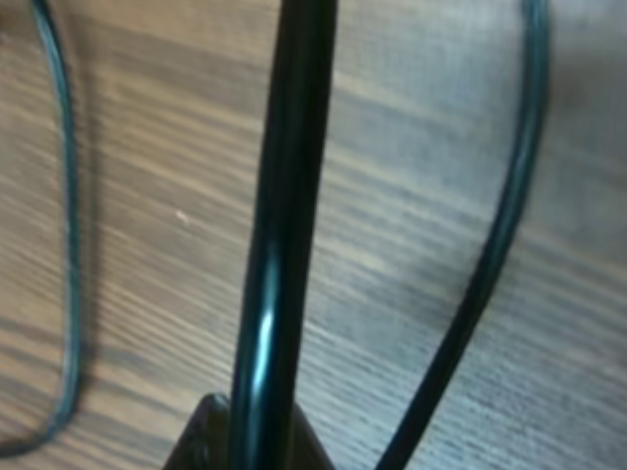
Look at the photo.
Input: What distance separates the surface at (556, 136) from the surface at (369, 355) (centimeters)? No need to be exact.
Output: ~7 centimeters
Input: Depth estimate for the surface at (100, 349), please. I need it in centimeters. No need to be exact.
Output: ~20 centimeters
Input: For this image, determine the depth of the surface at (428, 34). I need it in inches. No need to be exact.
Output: ~6 inches
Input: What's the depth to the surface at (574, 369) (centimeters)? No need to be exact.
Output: ~15 centimeters
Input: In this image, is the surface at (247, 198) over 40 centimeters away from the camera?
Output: Nope
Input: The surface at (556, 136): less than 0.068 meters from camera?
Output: Nope
